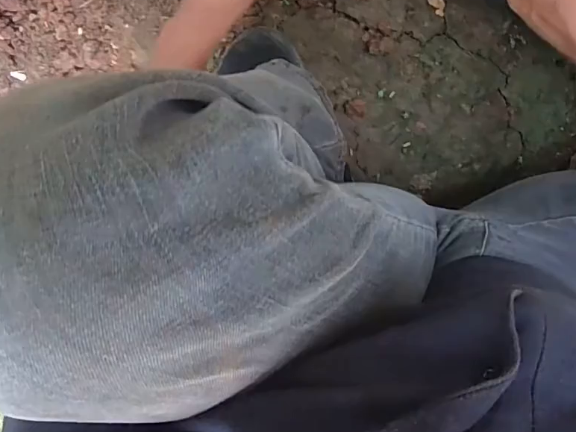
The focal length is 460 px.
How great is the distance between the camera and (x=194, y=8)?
0.338m

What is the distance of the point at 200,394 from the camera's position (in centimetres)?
15.6

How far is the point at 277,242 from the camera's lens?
5.78 inches

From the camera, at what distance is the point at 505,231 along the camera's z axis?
34.6 centimetres

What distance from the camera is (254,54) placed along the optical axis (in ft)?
1.386

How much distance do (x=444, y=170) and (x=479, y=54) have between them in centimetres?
14.0

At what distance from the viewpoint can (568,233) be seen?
1.080 ft

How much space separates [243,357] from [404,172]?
395 millimetres

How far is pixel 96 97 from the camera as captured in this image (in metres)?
0.116

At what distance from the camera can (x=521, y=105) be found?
0.455 m

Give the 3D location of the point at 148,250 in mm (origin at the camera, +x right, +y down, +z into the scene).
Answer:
(-36, 9, 115)

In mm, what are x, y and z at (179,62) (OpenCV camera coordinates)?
(-85, -122, 342)

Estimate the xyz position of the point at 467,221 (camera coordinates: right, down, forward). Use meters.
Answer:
(0.150, 0.004, 0.363)

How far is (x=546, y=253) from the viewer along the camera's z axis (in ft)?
1.053
